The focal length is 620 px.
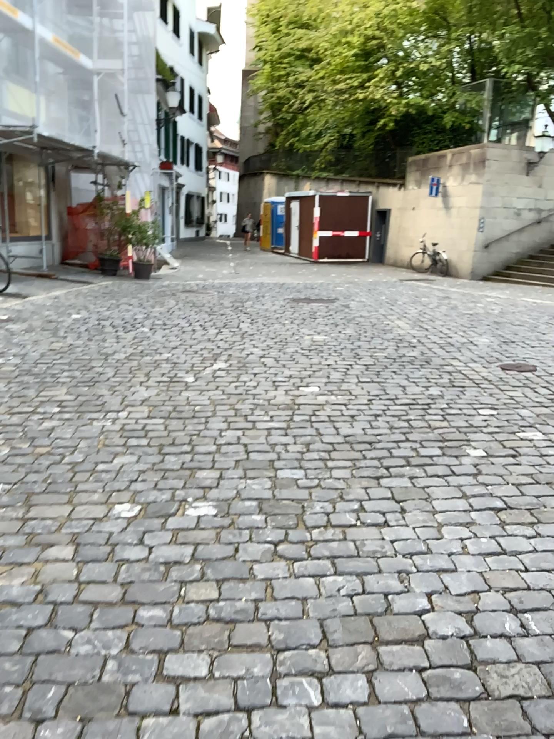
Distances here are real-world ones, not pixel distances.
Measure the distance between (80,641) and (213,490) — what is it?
3.70 feet

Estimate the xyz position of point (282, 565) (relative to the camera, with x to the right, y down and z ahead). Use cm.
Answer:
(2, 77, 239)

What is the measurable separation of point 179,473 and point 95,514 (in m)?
0.54

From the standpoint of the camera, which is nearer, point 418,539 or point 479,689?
point 479,689

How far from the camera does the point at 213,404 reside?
4.39 m

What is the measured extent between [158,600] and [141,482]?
1.02 metres

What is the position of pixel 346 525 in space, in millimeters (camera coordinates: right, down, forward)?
(296, 686, 2686)

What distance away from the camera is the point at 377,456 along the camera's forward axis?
344 centimetres

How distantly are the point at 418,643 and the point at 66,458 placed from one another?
222 centimetres

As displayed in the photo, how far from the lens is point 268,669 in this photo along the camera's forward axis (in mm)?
1860

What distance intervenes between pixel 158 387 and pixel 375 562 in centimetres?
280

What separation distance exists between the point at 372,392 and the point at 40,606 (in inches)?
117

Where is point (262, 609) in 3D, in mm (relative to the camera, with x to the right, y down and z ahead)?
(-54, 837, 2141)

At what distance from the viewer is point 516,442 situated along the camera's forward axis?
3.65m

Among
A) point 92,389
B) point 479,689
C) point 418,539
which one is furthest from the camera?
point 92,389

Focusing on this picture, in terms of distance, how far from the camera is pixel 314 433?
12.5 feet

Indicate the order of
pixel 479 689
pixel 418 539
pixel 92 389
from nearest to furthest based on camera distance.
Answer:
pixel 479 689 → pixel 418 539 → pixel 92 389

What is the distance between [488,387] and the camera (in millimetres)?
4762

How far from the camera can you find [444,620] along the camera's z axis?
6.79 feet

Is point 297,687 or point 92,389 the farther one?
point 92,389

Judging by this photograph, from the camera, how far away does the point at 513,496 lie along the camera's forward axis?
294 centimetres

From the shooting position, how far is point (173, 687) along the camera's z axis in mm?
1799

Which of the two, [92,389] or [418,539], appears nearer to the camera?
[418,539]
